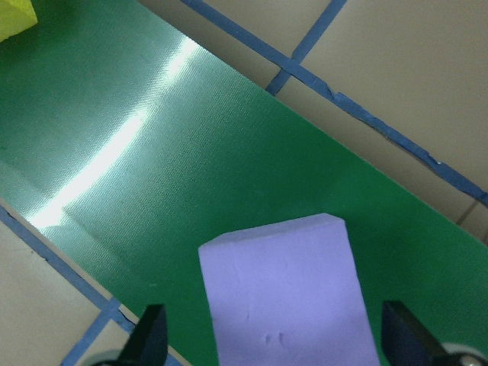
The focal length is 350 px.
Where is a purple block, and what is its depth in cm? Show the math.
Location: (282, 285)
Opposite edges: (212, 317), (359, 287)
Size in pixels = sqrt((359 - 212)**2 + (317 - 287)**2) = 150 px
Physical size ~ 6.2 cm
Distance = focal length * physical size / size in pixels = 350 * 6.2 / 150 = 14.5 cm
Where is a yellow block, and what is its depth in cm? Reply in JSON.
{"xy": [17, 15], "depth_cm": 21.4}
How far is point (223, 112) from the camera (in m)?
0.206
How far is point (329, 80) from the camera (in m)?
0.268
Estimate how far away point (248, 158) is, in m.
0.203
